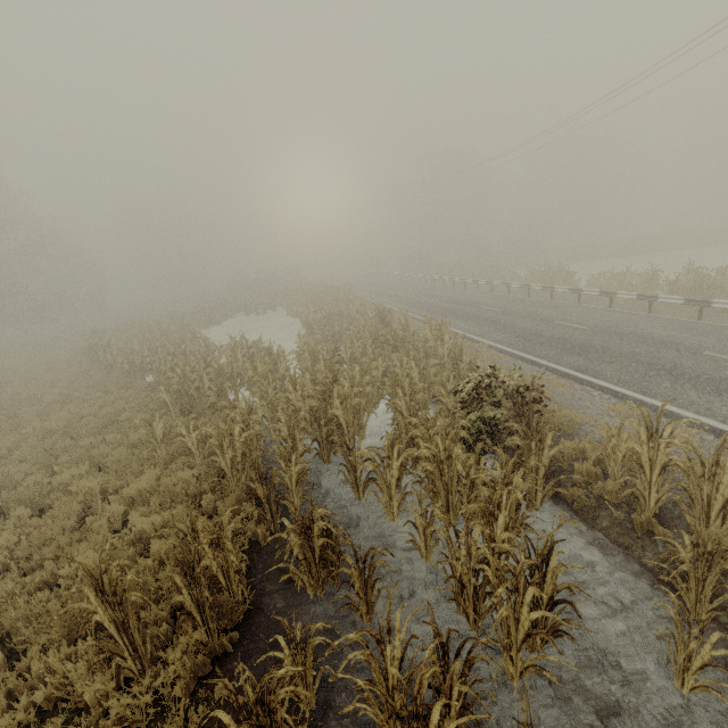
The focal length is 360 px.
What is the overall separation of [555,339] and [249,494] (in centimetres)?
1229

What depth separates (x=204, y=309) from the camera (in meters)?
33.1

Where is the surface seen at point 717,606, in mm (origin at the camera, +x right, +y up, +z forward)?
(4302, -2958, 4434)

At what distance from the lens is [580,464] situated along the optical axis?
6582 mm

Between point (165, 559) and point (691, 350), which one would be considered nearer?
point (165, 559)

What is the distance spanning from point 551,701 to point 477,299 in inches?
871

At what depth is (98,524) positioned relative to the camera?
707 cm

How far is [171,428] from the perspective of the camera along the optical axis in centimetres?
1091

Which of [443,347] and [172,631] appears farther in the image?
[443,347]

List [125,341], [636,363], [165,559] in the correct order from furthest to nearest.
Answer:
[125,341]
[636,363]
[165,559]

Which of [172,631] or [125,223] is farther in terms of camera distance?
[125,223]

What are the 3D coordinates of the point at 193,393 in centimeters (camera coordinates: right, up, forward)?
(-563, -96, 1205)

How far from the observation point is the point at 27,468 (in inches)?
385

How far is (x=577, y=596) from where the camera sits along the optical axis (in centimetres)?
494

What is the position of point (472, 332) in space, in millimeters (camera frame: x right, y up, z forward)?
(4966, 1430, 16641)

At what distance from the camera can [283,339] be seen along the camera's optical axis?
25344mm

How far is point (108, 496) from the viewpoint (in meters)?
7.96

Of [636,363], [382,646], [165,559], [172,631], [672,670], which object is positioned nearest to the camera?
[382,646]

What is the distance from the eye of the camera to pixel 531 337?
14547 mm
